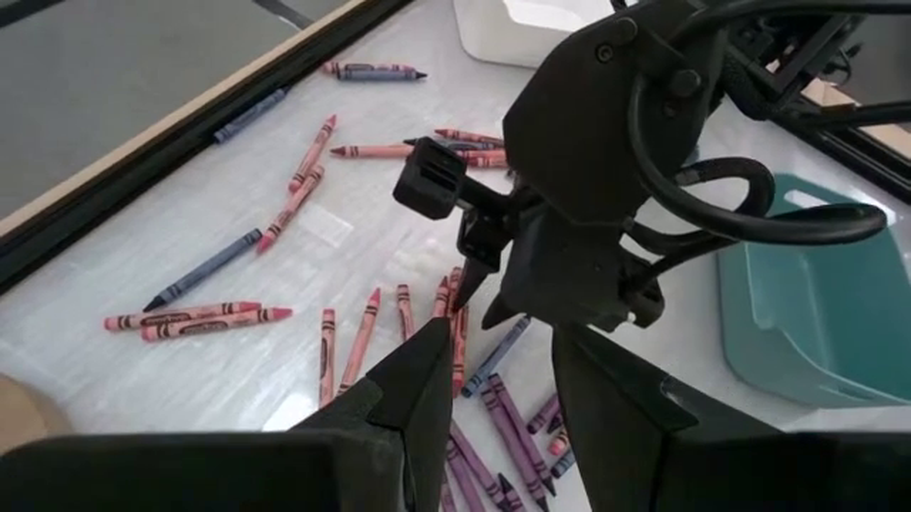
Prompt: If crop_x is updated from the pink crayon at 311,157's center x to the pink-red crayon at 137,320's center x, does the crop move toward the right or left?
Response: left

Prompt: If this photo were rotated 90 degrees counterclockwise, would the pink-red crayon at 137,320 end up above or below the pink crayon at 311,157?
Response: below

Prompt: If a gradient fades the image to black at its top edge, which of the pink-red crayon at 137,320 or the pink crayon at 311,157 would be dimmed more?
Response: the pink crayon

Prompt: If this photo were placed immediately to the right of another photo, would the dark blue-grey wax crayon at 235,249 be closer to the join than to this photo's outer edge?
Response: yes

